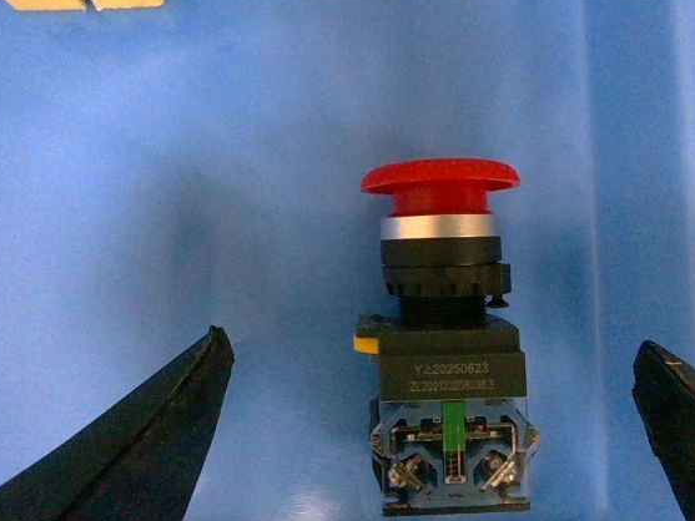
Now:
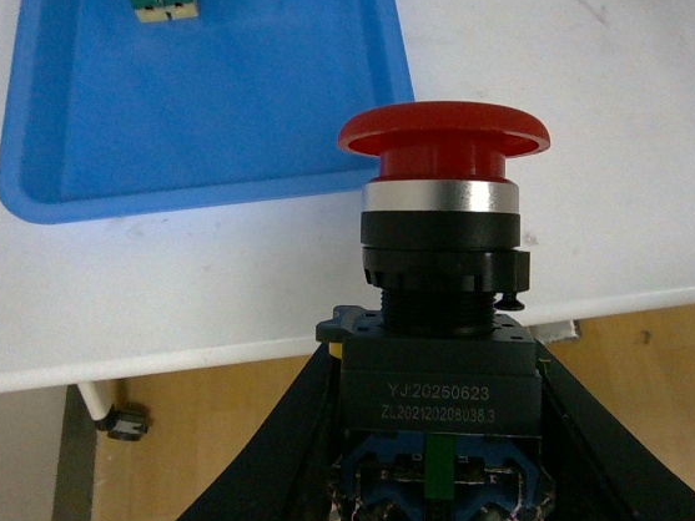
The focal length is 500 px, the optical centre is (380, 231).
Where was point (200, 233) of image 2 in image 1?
out of view
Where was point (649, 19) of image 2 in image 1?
out of view
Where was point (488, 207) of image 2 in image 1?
moved
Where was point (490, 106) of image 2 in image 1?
moved
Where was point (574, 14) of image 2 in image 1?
out of view
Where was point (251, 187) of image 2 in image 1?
out of view
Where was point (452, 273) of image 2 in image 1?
moved
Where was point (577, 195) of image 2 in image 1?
out of view
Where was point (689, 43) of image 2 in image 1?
out of view
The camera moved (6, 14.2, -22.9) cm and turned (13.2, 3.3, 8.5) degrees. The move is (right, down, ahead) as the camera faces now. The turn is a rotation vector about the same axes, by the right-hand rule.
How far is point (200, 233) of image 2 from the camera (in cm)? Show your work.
In image 1: out of view, so can't triangulate
Estimated depth ≈ 32.4 cm
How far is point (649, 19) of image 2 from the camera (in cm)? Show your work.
In image 1: out of view, so can't triangulate
Estimated depth ≈ 41.2 cm
